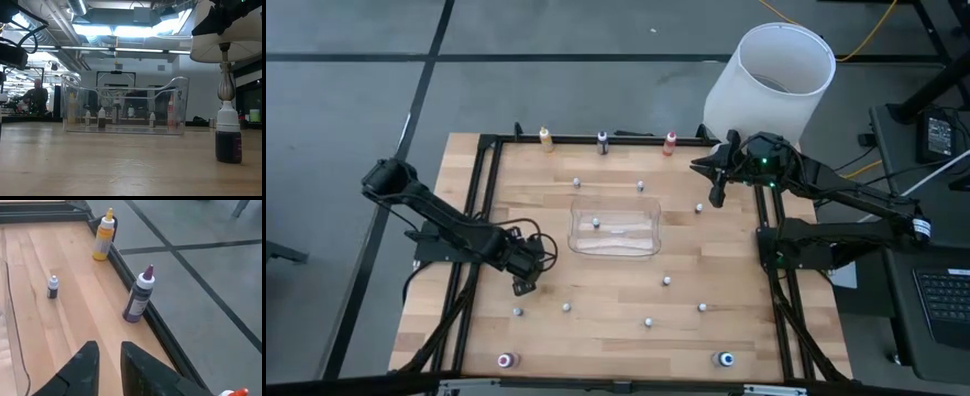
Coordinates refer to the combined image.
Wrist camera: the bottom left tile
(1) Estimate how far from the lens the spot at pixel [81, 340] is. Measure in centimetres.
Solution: 44.8
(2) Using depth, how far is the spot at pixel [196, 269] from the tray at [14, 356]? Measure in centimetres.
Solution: 204.6
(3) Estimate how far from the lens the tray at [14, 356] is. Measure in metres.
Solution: 0.388
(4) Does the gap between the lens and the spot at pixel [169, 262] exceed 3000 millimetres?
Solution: No
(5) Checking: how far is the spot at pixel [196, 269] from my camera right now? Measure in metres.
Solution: 2.291
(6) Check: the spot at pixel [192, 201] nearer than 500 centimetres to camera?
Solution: Yes
